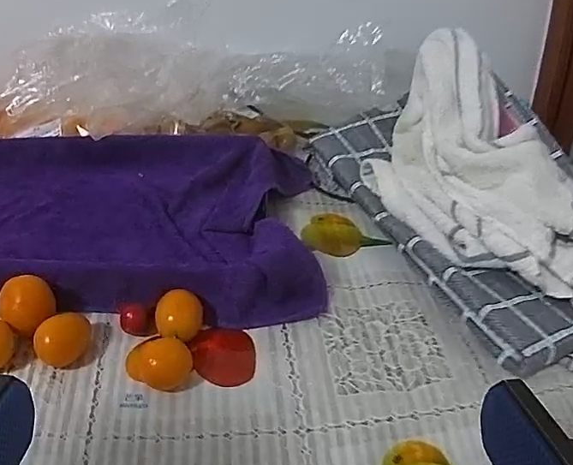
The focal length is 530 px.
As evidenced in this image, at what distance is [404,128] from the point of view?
51.1cm

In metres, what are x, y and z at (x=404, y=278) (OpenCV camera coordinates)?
(0.092, 0.036, 0.401)

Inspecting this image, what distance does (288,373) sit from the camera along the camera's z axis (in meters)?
0.32

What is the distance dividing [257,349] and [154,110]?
297 mm

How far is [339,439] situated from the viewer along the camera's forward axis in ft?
0.93

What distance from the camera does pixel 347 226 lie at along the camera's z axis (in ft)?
1.51

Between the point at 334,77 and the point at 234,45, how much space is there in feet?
0.52

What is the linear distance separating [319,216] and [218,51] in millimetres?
201

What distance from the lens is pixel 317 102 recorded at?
53.1 cm

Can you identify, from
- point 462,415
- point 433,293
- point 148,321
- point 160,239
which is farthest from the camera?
point 160,239

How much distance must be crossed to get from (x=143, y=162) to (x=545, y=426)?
47.2 centimetres

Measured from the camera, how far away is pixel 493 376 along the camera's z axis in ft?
1.04

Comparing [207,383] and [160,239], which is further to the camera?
[160,239]

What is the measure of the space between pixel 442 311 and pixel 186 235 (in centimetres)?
21.1

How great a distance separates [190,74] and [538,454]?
0.51 meters

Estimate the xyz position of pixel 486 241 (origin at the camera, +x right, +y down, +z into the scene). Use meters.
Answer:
(0.147, 0.007, 0.371)

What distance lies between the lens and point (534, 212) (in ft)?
1.20

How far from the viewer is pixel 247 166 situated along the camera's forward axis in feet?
1.62

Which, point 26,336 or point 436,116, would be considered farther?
point 436,116

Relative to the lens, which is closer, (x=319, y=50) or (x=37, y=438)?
(x=37, y=438)

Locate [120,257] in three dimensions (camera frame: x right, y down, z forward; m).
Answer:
(-0.130, 0.020, 0.399)

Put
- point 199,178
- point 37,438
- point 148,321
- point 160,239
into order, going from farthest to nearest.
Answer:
point 199,178, point 160,239, point 148,321, point 37,438

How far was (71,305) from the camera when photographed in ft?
1.14
